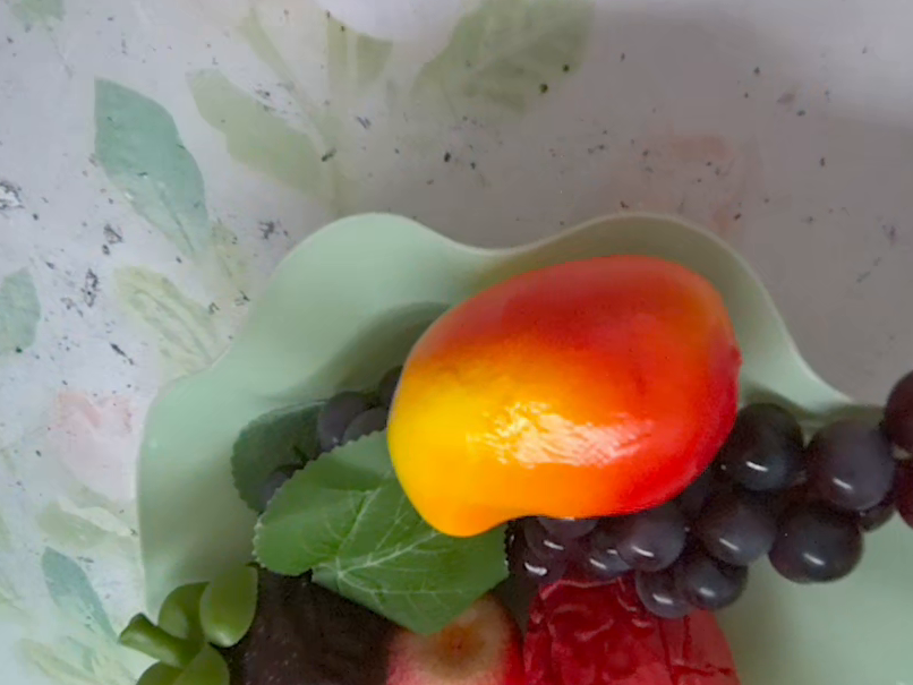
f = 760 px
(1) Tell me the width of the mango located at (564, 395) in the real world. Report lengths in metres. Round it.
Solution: 0.05 metres.
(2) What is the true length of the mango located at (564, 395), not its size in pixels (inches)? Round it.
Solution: 3 inches.
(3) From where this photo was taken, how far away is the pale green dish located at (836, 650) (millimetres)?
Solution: 217 millimetres.
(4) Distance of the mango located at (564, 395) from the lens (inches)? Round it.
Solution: 6 inches.
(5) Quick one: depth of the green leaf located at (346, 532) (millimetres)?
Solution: 197 millimetres.
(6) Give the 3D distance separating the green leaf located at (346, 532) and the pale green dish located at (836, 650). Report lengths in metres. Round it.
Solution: 0.14 metres.
